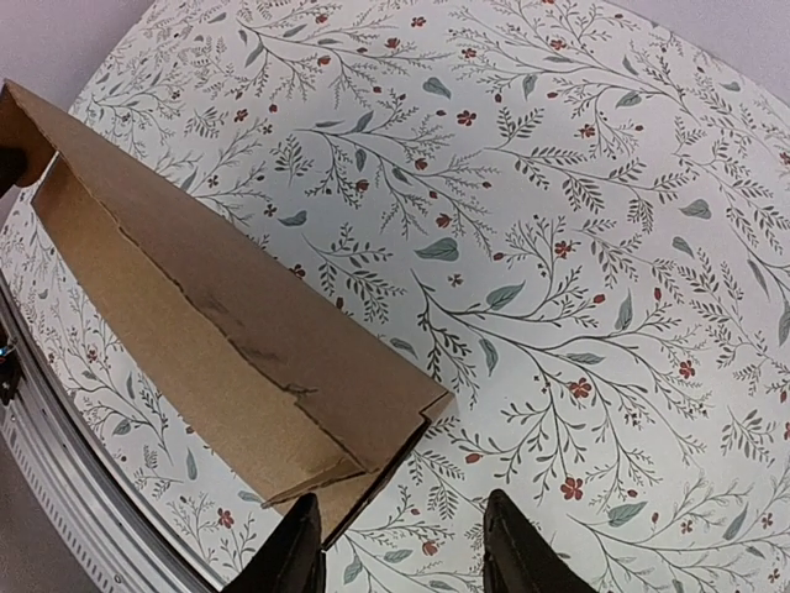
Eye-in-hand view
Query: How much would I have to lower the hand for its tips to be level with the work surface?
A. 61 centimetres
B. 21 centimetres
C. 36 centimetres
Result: B
